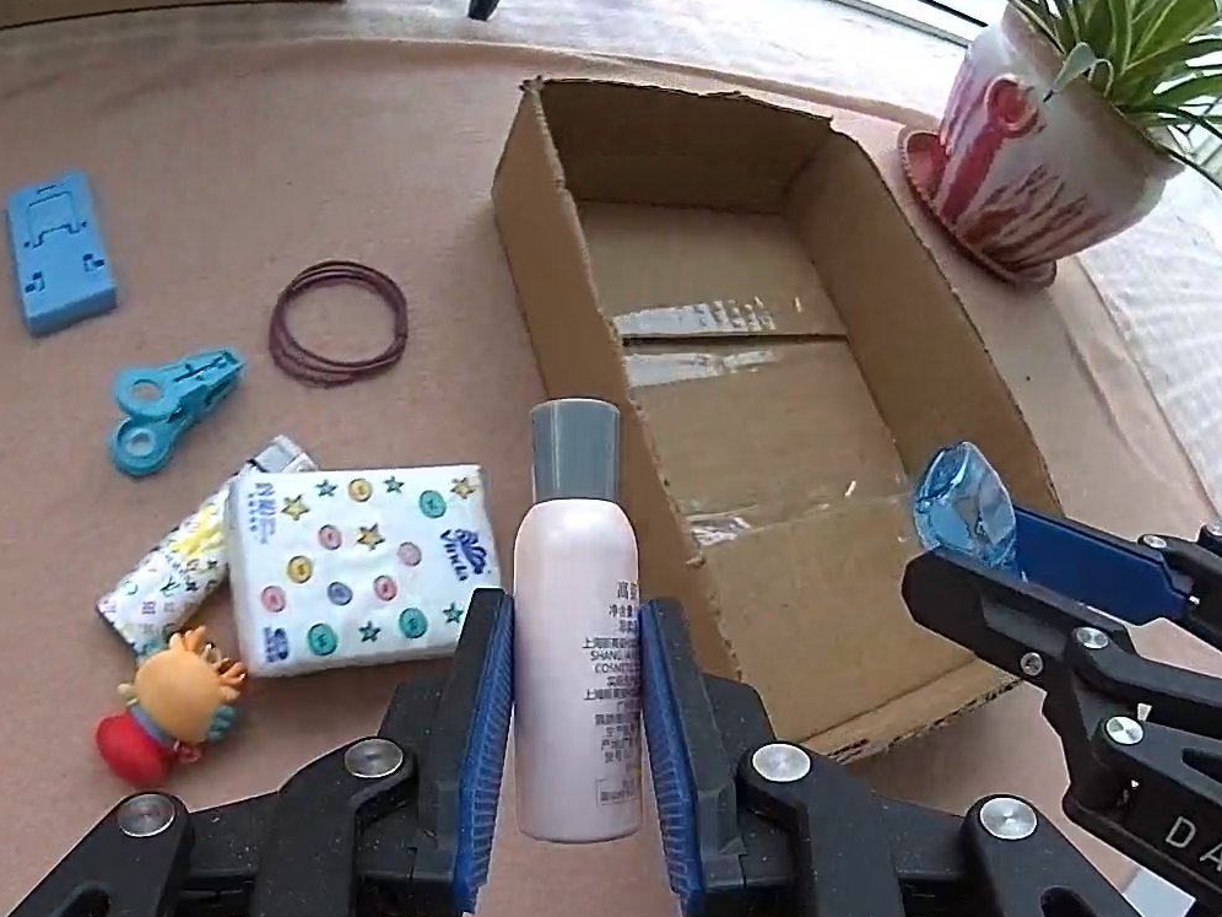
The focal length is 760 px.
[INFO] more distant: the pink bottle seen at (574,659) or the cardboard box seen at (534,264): the cardboard box
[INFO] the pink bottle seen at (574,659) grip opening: 1.8 cm
